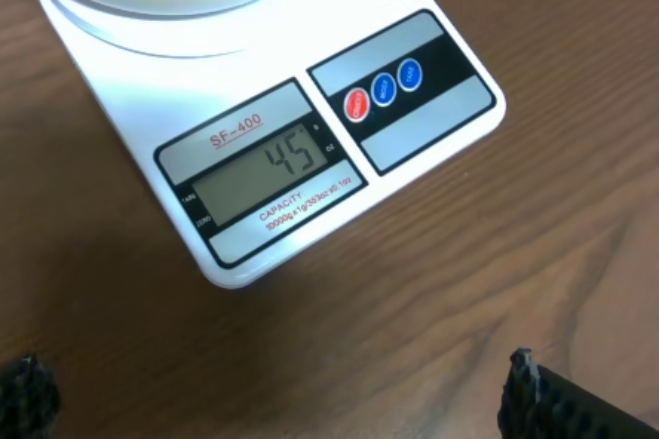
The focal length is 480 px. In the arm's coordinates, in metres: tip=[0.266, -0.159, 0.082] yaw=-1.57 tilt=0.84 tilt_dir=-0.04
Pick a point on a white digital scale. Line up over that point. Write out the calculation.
White digital scale: pixel (290, 101)
Where the gripper would land: (267, 401)
Gap right in the image: about 0.006 m
Gap up in the image: about 0.115 m
Image right, in the arm's axes = (cos(yaw), sin(yaw)) = (cos(-1.57), sin(-1.57)) = (0.001, -1.000)
Image up, in the arm's axes = (-sin(yaw), cos(yaw)) = (1.000, 0.001)
Move = gap right * image right + gap up * image up = 0.006 * (0.001, -1.000) + 0.115 * (1.000, 0.001) = (0.115, -0.006) m
New position = tip + move = (0.266, -0.159) + (0.115, -0.006) = (0.381, -0.165) m
Length of the move = sqrt(0.115^2 + (-0.006)^2) = 0.115 m
Already lined up (within 0.02 m)? 0.115 >= 0.02, so no
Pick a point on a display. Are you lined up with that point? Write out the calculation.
Display: pixel (287, 157)
Where the gripper would land: (267, 401)
Gap right in the image: about 0.005 m
Gap up in the image: about 0.090 m
Image right, in the arm's axes = (cos(yaw), sin(yaw)) = (cos(-1.57), sin(-1.57)) = (0.001, -1.000)
Image up, in the arm's axes = (-sin(yaw), cos(yaw)) = (1.000, 0.001)
Move = gap right * image right + gap up * image up = 0.005 * (0.001, -1.000) + 0.090 * (1.000, 0.001) = (0.090, -0.005) m
New position = tip + move = (0.266, -0.159) + (0.090, -0.005) = (0.356, -0.164) m
Length of the move = sqrt(0.090^2 + (-0.005)^2) = 0.090 m
Lined up (within 0.02 m)? 0.090 >= 0.02, so no
